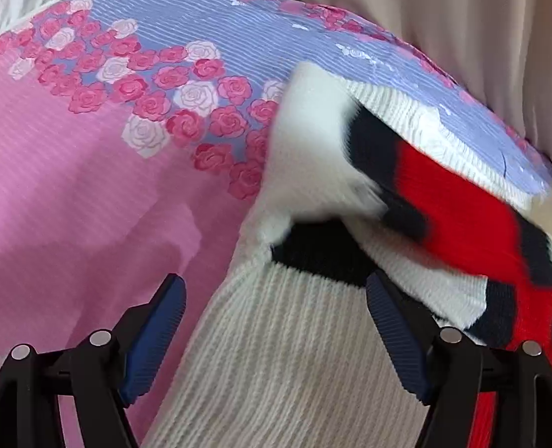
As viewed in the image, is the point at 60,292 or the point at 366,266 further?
the point at 366,266

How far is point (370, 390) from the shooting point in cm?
16.1

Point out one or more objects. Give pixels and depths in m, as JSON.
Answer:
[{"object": "small knit sweater", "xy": [295, 358], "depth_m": 0.158}]

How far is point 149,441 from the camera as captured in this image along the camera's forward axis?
119 millimetres

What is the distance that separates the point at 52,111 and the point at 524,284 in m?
0.45

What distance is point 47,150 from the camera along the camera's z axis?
170 millimetres

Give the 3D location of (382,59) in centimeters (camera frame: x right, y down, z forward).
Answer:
(12.9, -19.4, 31.9)

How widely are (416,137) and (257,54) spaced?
16.7cm

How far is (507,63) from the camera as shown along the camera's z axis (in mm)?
302

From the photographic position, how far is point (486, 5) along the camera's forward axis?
0.25 meters

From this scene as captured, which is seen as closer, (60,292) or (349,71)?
(60,292)

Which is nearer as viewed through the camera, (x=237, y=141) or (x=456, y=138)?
(x=237, y=141)

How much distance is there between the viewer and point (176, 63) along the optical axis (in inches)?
9.04

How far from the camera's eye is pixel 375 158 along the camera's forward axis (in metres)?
0.22

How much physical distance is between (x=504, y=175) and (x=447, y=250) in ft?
0.63

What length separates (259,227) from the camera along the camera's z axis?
6.91 inches

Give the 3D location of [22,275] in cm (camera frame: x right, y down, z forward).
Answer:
(-15.1, 3.6, 13.7)

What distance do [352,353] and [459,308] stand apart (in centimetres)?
10.1
